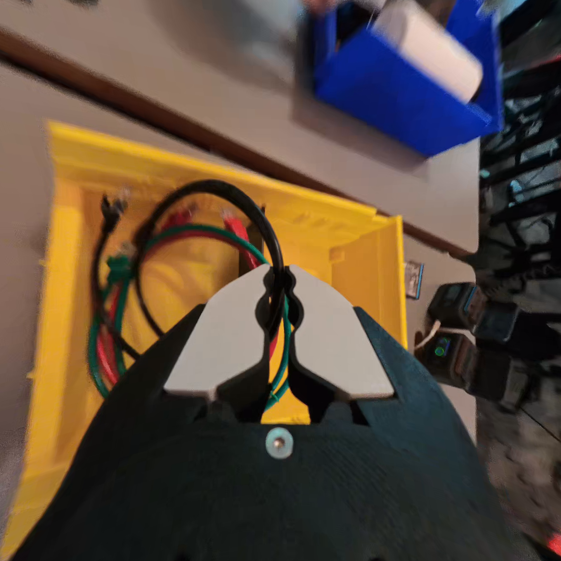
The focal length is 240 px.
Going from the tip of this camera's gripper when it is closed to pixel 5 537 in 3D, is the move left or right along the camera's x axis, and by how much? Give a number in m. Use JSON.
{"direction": "left", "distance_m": 0.142}

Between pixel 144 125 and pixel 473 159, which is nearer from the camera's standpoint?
pixel 144 125

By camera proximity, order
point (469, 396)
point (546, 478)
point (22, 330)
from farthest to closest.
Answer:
point (546, 478), point (469, 396), point (22, 330)

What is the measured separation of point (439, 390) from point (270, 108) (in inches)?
13.83

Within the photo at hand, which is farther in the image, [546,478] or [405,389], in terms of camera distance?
[546,478]

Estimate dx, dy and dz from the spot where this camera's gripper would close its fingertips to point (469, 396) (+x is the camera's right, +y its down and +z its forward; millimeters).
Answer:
(352, 224, 293)

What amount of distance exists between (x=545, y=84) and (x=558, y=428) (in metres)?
2.80

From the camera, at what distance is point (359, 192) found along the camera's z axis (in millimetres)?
360

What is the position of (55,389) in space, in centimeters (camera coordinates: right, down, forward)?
(-15.2, 7.4, 15.9)

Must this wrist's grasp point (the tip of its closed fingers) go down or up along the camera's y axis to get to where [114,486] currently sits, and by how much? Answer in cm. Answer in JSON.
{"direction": "down", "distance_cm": 4.5}

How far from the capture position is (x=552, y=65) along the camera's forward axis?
157.1 centimetres

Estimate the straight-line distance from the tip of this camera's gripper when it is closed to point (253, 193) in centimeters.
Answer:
8.2

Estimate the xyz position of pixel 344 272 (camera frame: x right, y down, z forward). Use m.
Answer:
(0.084, -0.010, 0.311)

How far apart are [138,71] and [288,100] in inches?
6.94

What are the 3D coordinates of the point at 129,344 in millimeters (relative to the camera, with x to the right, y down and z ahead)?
(-139, 59, 218)

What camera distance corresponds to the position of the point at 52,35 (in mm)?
209

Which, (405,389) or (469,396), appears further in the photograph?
(469,396)

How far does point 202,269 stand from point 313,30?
1.276 feet

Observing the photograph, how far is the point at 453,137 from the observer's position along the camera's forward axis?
0.38 meters

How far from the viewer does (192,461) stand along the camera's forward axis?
4.7 centimetres

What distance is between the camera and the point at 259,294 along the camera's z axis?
103mm

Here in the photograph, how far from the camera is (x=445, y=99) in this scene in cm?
31.2

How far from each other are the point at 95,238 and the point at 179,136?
157 mm

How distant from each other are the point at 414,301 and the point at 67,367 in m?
0.45

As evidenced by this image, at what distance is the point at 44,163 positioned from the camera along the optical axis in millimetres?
206

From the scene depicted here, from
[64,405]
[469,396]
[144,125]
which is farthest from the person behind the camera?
[469,396]

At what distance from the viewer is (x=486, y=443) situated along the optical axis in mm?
1630
